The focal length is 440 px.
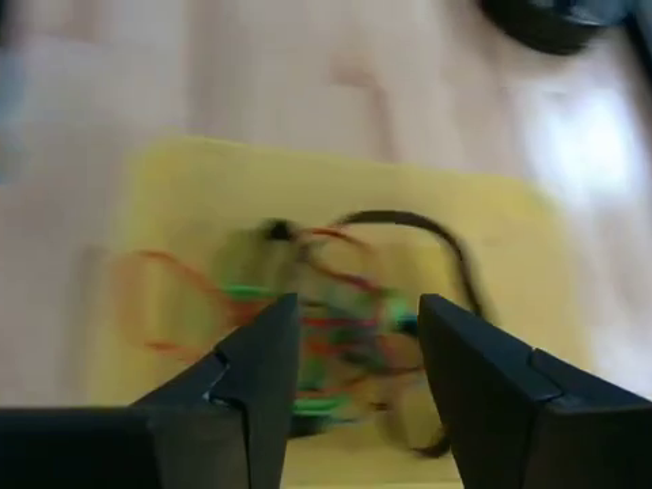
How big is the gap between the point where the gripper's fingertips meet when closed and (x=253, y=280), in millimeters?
124

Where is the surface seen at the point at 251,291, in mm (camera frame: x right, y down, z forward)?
(-36, 23, 217)

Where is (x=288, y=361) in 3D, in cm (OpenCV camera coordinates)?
(-0.7, 2.2, 8.3)

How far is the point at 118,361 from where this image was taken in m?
0.200

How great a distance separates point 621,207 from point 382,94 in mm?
182

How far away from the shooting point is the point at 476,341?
82 mm

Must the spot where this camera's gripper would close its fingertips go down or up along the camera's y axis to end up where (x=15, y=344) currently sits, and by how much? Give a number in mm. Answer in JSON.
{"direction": "down", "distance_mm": 26}

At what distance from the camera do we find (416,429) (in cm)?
21.6

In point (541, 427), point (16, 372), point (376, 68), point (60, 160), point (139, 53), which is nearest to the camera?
point (541, 427)

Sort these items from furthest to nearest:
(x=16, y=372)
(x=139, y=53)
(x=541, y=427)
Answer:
(x=139, y=53) > (x=16, y=372) > (x=541, y=427)

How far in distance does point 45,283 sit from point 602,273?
31.3cm

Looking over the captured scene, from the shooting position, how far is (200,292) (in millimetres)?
218

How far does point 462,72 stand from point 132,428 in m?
0.332

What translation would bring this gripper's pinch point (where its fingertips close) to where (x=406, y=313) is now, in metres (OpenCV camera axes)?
(0.028, 0.015, 0.104)

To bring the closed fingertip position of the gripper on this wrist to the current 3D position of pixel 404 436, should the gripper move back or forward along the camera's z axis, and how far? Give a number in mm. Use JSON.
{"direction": "forward", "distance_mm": 104}

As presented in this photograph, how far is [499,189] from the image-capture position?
11.16 inches

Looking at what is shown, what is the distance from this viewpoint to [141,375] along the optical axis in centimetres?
19.9

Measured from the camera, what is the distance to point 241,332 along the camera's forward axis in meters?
0.083

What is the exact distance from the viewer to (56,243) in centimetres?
21.2

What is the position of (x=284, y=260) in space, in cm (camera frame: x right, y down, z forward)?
(-2.1, 0.8, 23.0)

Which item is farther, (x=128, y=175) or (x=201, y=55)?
(x=201, y=55)

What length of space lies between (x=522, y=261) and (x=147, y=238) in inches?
8.41

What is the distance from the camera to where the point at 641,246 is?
0.958ft

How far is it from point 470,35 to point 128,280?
0.294m

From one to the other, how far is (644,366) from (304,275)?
0.209 meters

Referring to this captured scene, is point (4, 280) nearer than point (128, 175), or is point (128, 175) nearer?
point (4, 280)

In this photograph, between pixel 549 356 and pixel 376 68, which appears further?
pixel 376 68
